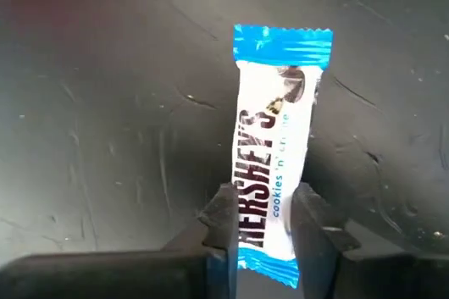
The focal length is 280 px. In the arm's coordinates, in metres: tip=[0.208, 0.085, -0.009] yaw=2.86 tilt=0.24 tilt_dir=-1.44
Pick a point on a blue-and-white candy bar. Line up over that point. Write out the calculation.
Blue-and-white candy bar: at (274, 127)
Going straight down, the gripper lands at: (267, 197)
Gap right in the image ~ 0.002 m
Gap up in the image ~ 0.028 m
Image right, in the arm's axes = (cos(yaw), sin(yaw)) = (cos(2.86), sin(2.86)) = (-0.961, 0.278)
Image up, in the arm's axes = (-sin(yaw), cos(yaw)) = (-0.278, -0.961)
Move = gap right * image right + gap up * image up = 0.002 * (-0.961, 0.278) + 0.028 * (-0.278, -0.961) = (-0.010, -0.026) m
Goal = tip + move = (0.208, 0.085) + (-0.010, -0.026) = (0.198, 0.059) m
Distance to move = sqrt((-0.010)**2 + (-0.026)**2) = 0.028 m
Lined up to begin with (within 0.02 m)? 0.028 >= 0.02, so no
